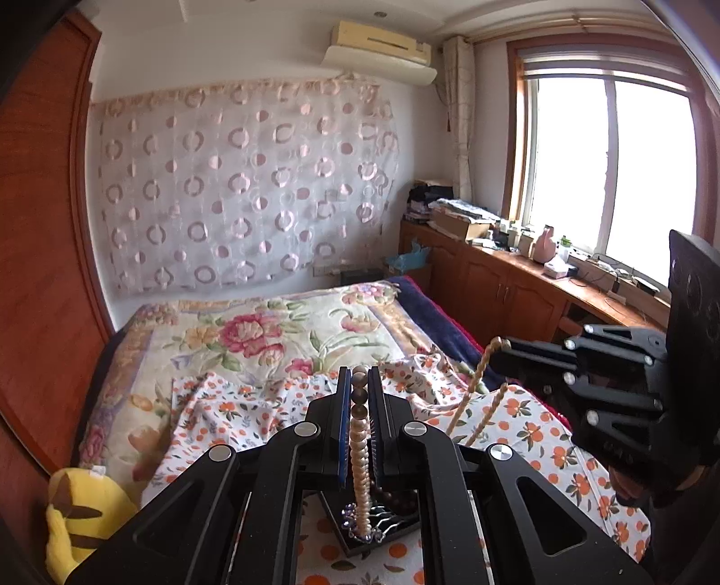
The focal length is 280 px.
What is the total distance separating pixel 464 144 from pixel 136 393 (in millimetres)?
2411

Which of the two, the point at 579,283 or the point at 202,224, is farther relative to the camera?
the point at 202,224

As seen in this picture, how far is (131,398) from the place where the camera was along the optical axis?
57.9 centimetres

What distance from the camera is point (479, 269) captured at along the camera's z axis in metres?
1.574

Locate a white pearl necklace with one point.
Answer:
(361, 459)

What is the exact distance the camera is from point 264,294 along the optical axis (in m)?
2.051

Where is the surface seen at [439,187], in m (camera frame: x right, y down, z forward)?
(0.623, -0.927, 1.967)

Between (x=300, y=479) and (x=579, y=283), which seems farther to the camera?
(x=579, y=283)

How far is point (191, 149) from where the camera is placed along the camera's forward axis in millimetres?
1359

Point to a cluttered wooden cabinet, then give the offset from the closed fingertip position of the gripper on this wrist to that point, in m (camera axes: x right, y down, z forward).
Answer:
(518, 279), offset (0.856, -0.179, 1.191)

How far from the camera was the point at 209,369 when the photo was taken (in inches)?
33.15

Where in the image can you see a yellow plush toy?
(81, 513)

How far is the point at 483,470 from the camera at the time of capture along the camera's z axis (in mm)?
63

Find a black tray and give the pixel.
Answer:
[358, 546]

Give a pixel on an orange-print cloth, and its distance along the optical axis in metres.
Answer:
(518,419), 0.401 metres

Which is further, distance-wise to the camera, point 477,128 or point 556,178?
point 477,128

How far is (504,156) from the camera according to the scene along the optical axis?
1596mm

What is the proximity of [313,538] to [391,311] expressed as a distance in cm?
110.1

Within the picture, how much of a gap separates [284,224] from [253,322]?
3.327ft

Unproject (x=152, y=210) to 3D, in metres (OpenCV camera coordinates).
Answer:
(-1.407, -0.653, 1.414)

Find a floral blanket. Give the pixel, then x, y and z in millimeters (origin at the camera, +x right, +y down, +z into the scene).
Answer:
(270, 333), at (-356, 109, 1066)

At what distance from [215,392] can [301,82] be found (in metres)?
1.952

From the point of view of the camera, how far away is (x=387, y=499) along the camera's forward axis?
0.268 metres
